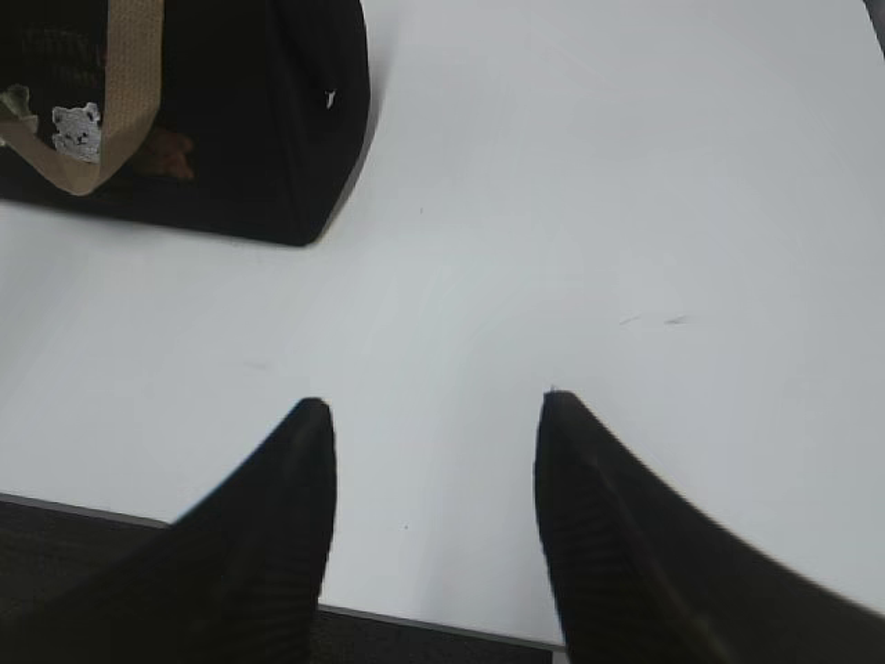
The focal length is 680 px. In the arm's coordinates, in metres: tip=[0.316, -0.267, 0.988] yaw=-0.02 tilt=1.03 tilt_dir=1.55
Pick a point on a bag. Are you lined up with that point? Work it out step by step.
Bag: pixel (208, 126)
Spot straight below the gripper: (432, 643)
Gap right in the image ≈ -0.116 m
Gap up in the image ≈ 0.239 m
Image right, in the arm's axes = (cos(yaw), sin(yaw)) = (cos(-0.02), sin(-0.02)) = (1.000, -0.020)
Image up, in the arm's axes = (-sin(yaw), cos(yaw)) = (0.020, 1.000)
Move = gap right · image right + gap up · image up = -0.116 · (1.000, -0.020) + 0.239 · (0.020, 1.000) = (-0.111, 0.241) m
New position = tip + move = (0.316, -0.267) + (-0.111, 0.241) = (0.205, -0.026) m
Distance to move = √((-0.111)² + 0.241²) = 0.265 m
Lined up (within 0.02 m)? 0.265 ≥ 0.02, so no
